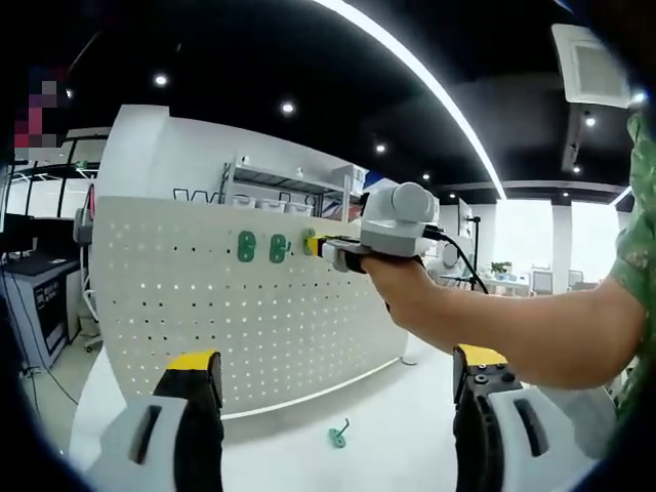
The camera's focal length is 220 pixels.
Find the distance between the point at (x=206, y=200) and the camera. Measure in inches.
Maybe 87.7 in.
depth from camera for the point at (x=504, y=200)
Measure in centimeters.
Estimated at 421.6 cm.
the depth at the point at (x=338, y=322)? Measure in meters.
I'd estimate 0.417 m.
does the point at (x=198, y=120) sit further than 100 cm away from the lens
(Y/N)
Y
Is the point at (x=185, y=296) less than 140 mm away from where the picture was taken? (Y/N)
N
